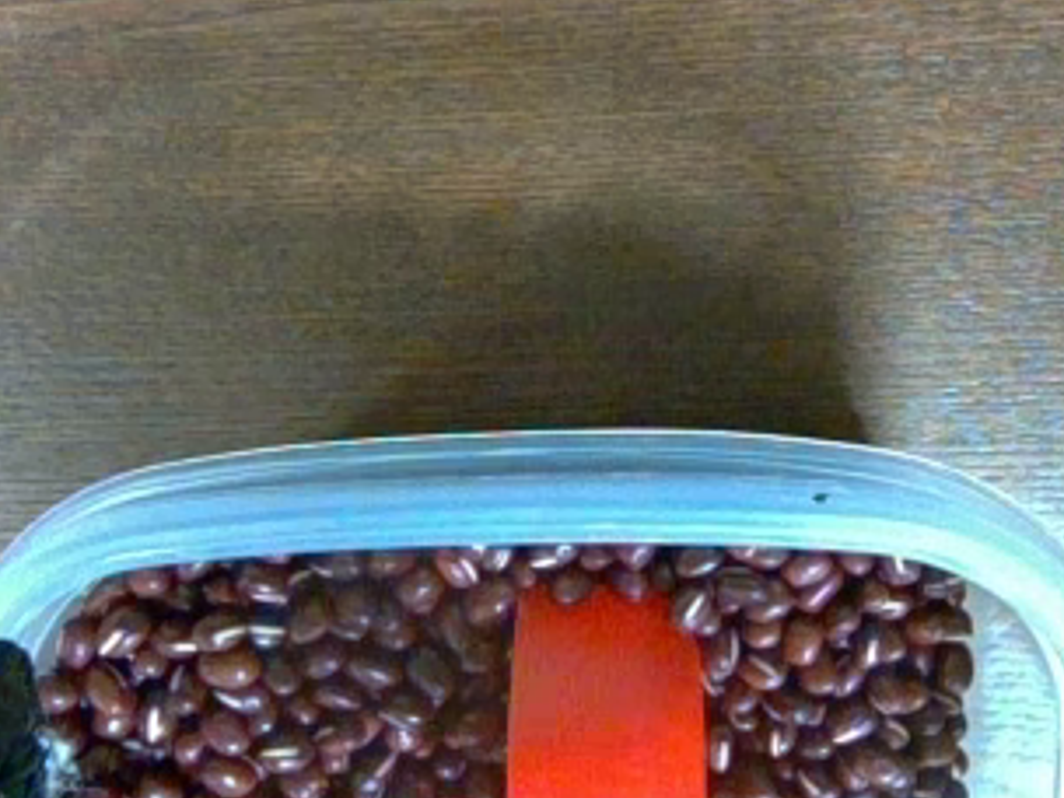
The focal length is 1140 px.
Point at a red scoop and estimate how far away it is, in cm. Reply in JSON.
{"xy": [607, 698], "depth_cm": 16.2}
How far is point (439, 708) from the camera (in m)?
0.17
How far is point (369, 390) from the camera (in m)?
0.21
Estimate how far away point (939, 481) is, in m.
0.14
